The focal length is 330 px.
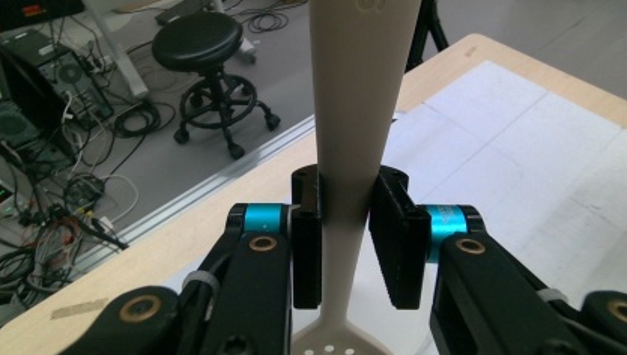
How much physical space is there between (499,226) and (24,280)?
54.37 inches

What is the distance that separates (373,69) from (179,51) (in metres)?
1.13

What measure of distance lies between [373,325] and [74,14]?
100.20 inches

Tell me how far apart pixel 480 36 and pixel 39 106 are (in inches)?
59.13

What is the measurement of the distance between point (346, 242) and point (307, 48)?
5.836 ft

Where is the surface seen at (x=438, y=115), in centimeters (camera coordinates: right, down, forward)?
(21.4, -10.7, 55.9)

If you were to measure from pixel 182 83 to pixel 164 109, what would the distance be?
18.7 cm

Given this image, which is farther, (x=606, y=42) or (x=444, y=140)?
(x=606, y=42)

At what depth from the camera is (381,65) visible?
69mm

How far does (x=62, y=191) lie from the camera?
1.27 m

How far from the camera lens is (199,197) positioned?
1249 millimetres

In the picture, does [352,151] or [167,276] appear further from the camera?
[167,276]

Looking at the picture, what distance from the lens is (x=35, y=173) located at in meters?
1.24

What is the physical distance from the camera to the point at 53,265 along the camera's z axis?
1105mm

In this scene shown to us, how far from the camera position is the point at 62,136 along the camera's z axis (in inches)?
49.64

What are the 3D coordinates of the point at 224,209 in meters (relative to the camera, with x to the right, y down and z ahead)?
(-0.127, 0.046, 0.469)

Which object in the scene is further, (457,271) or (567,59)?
(567,59)

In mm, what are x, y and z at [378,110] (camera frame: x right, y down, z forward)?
(15, -16, 78)

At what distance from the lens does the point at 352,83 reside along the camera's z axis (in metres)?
0.07

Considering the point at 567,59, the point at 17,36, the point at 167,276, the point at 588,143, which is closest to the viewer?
the point at 167,276

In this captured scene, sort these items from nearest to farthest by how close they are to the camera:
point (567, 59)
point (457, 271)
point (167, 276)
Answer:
1. point (457, 271)
2. point (167, 276)
3. point (567, 59)

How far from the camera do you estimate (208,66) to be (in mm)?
1062

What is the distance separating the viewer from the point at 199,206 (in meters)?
0.48
